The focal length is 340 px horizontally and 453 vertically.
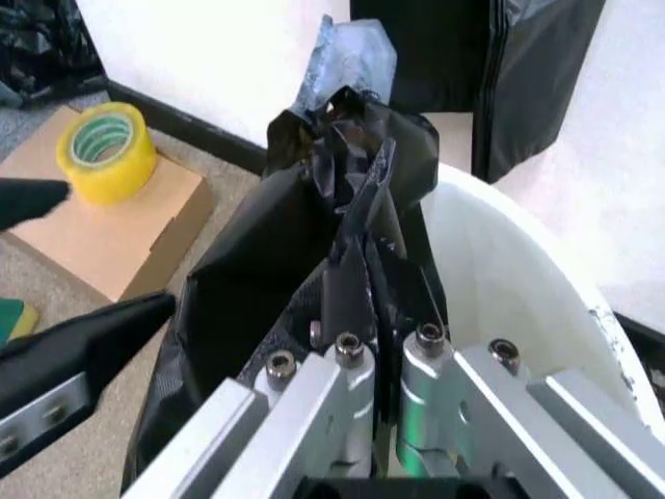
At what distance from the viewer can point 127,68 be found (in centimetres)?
58.3

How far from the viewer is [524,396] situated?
0.068 m

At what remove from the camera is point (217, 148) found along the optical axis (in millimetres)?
591

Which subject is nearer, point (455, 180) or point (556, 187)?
point (455, 180)

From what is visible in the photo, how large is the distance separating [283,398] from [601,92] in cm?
37.0

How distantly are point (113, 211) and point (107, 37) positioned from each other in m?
0.246

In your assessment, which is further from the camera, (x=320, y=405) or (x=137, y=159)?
(x=137, y=159)

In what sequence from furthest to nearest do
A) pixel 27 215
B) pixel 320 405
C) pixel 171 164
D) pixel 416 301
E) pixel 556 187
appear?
pixel 171 164 → pixel 556 187 → pixel 27 215 → pixel 416 301 → pixel 320 405

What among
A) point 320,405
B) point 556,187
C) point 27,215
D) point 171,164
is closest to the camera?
point 320,405

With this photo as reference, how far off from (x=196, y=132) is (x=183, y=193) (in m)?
0.132

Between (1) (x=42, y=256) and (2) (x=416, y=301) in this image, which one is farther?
(1) (x=42, y=256)

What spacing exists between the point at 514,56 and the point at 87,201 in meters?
0.538

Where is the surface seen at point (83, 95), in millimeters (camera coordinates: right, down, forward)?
(-484, -232, 665)

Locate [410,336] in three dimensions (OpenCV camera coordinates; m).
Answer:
(0.022, 0.017, 0.091)

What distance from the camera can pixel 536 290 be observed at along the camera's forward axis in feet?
0.775

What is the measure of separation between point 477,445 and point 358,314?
0.128 feet

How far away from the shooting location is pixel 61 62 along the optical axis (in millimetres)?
667

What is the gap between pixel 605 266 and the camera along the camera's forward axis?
0.397 m

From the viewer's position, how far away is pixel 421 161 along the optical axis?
17.6 centimetres

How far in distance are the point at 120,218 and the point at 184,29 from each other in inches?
8.65

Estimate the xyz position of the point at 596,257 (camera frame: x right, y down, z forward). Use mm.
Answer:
(316, 5, 395)

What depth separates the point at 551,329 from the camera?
234 millimetres

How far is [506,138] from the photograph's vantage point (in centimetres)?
29.5
